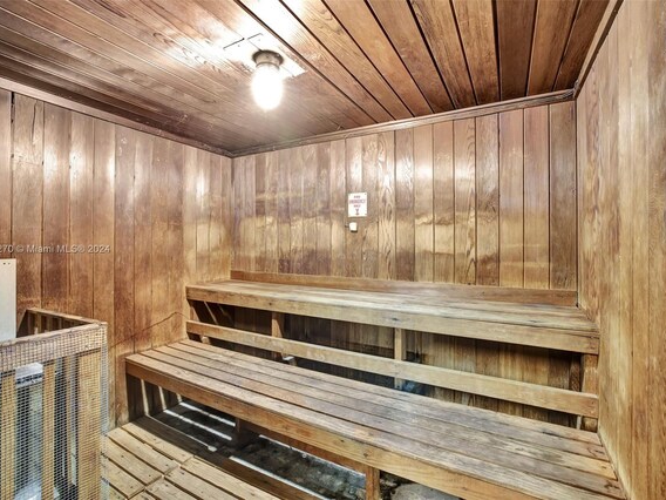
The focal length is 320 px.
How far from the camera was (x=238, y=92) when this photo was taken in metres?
2.01

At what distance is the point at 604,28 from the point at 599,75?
195 mm

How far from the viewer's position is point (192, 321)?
9.62ft

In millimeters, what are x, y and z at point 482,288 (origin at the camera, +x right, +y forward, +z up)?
(1021, 2176, -259)

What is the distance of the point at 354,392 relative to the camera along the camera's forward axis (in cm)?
182

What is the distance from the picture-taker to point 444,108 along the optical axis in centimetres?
223

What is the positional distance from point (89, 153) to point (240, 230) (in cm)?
138

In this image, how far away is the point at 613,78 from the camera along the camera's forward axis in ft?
3.97

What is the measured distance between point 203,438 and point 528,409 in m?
2.27

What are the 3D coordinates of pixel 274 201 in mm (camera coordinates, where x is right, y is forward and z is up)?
(-562, 3096, 472)

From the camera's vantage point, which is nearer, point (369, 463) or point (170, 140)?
point (369, 463)

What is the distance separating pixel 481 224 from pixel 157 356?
2585 mm

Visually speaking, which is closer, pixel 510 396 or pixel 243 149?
pixel 510 396

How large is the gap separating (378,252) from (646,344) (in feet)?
5.80

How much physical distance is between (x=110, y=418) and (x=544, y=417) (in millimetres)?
3017

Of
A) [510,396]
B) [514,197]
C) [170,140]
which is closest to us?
[510,396]

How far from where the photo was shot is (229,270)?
11.0ft

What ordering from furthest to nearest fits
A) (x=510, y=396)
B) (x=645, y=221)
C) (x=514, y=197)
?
1. (x=514, y=197)
2. (x=510, y=396)
3. (x=645, y=221)

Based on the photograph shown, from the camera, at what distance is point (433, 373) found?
1.78 meters

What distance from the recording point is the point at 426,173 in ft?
7.84

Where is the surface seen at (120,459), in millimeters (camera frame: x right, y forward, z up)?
(-1367, 2063, -1343)

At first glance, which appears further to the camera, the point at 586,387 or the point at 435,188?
the point at 435,188

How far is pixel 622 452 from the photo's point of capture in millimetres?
1112
